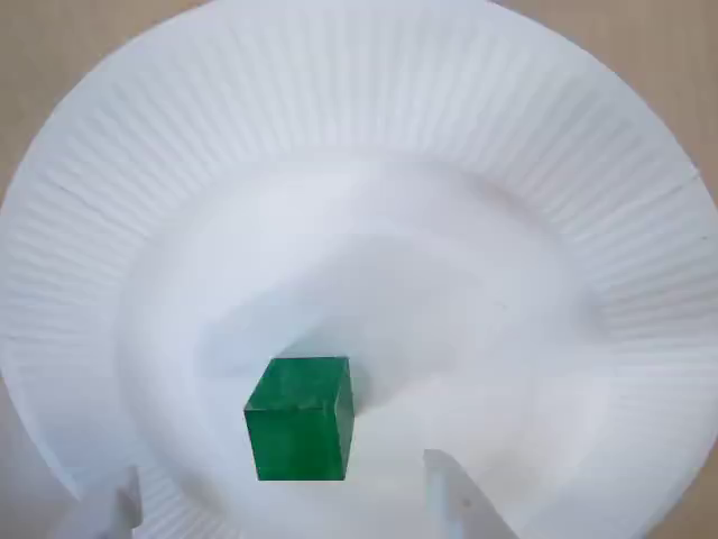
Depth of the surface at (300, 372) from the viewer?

106 mm.

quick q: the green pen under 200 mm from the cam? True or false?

The camera can't see the green pen from here.

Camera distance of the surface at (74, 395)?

112 mm.

